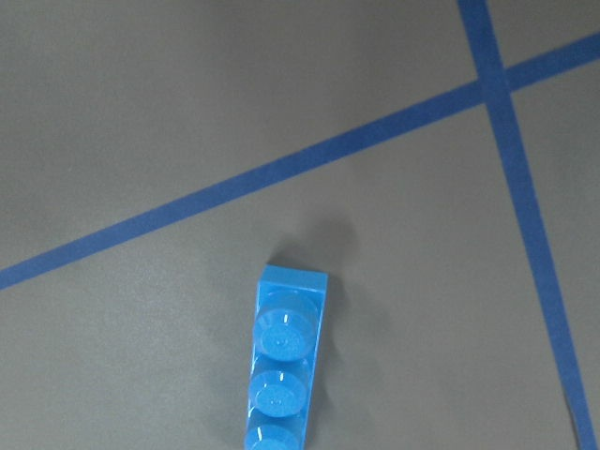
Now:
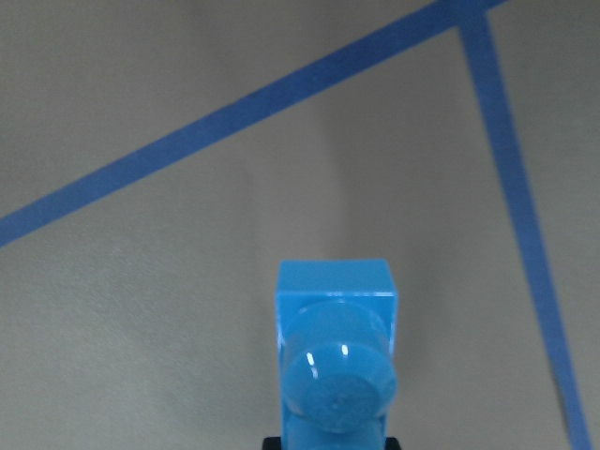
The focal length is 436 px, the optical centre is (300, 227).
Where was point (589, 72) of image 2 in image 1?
[599, 144]
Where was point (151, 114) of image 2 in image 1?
[233, 157]
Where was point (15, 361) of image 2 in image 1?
[104, 342]
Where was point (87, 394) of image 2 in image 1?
[158, 374]
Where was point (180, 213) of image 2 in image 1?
[248, 235]
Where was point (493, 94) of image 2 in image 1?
[514, 157]
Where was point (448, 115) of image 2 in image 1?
[475, 172]
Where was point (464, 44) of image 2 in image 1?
[491, 117]
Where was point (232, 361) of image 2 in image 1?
hidden
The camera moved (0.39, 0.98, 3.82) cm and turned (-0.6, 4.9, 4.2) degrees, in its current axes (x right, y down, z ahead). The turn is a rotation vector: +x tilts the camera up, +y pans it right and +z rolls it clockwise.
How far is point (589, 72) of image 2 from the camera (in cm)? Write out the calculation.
In image 1: (599, 144)
Lens distortion: small
With the camera's turn undone = (599, 144) rotated by (0.6, -4.9, -4.2) degrees = (541, 124)
Shift in y = 124 - 72 = 52 px
Pixels from centre = 124 - 227 = -103 px
Depth = (focal length · move down - pixels from centre · move ahead) / shift = (436 · 0.98 - (-103) · 3.82) / 52 = (427.28 - (-393.46)) / 52 = 820.74 / 52 = 15.8 cm
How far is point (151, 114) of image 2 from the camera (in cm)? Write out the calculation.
In image 1: (233, 157)
Lens distortion: small
With the camera's turn undone = (233, 157) rotated by (0.6, -4.9, -4.2) degrees = (189, 158)
Shift in y = 158 - 114 = 44 px
Pixels from centre = 158 - 227 = -69 px
Depth = (focal length · move down - pixels from centre · move ahead) / shift = (436 · 0.98 - (-69) · 3.82) / 44 = (427.28 - (-263.58)) / 44 = 690.86 / 44 = 15.7 cm
